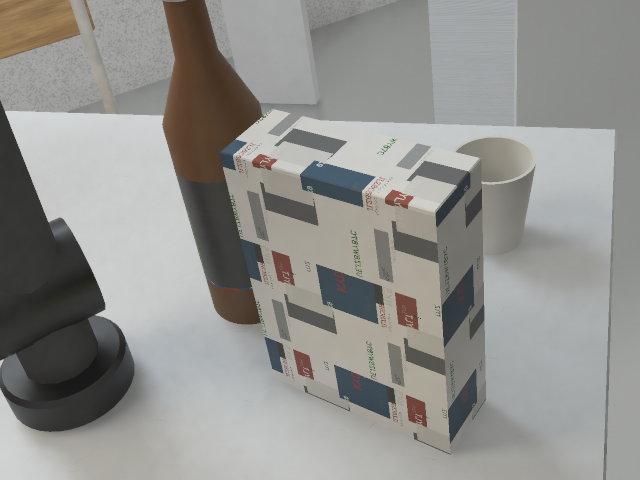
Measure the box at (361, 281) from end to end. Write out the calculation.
Physical span: about 16.6 cm
Edge pixels: (252, 284), (483, 279)
Apparent span = sqrt((483 - 252)^2 + (284 - 279)^2) = 231 px
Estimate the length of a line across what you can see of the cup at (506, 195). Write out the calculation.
Physical span: about 9.7 cm
Edge pixels: (489, 136), (520, 241)
Apparent span = sqrt((520 - 489)^2 + (241 - 136)^2) = 109 px
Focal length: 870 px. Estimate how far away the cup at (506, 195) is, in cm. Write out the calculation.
Distance = focal length * physical span / apparent span = 870 * 9.7 / 109 = 77.4 cm
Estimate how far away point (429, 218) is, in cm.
48.6
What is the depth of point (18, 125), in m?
1.08
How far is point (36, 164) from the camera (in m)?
1.00
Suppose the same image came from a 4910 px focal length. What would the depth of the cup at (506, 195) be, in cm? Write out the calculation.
Distance = focal length * physical span / apparent span = 4910 * 9.7 / 109 = 436.9 cm
